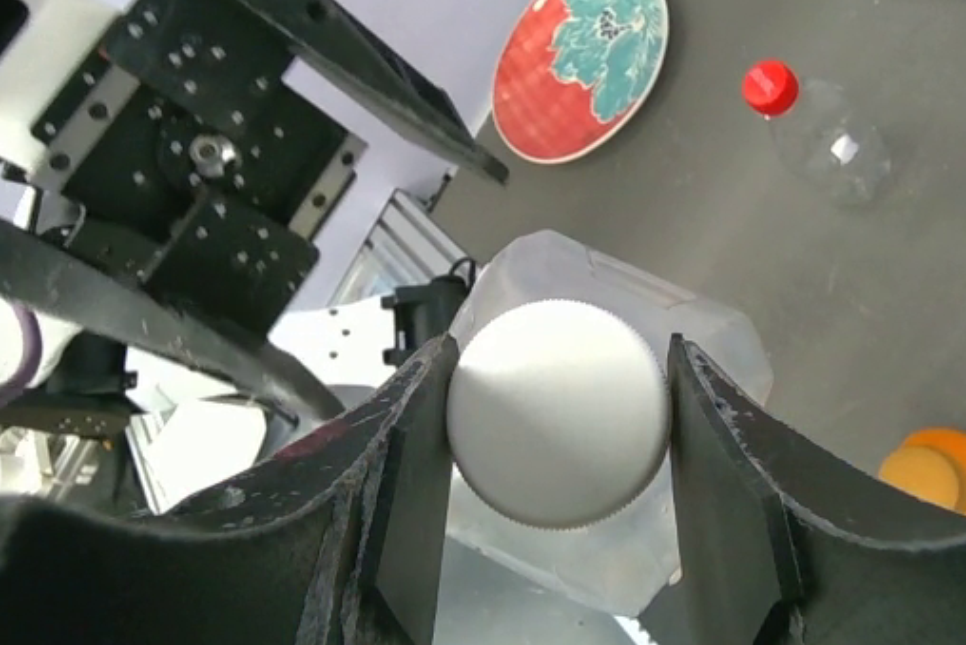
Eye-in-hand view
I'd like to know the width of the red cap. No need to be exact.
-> 0.03 m
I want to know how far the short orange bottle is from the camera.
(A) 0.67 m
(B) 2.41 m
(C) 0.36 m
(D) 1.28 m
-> (C) 0.36 m
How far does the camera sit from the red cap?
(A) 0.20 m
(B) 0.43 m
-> (B) 0.43 m
